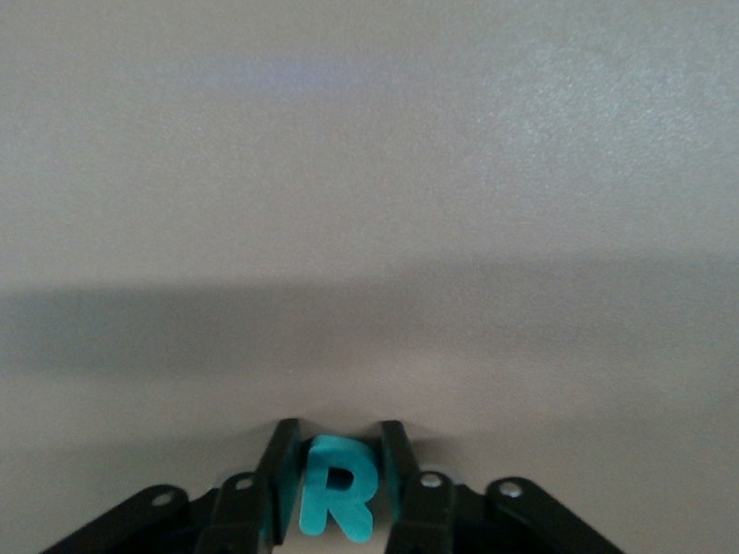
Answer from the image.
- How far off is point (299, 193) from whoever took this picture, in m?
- I'd say 0.149 m.
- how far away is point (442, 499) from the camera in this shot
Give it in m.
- The depth is 0.107 m.
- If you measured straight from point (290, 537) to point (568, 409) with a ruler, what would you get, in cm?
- They're about 11.2 cm apart.
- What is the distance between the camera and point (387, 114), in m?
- That's 0.143 m.
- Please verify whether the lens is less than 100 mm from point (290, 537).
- no
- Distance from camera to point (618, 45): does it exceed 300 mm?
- no
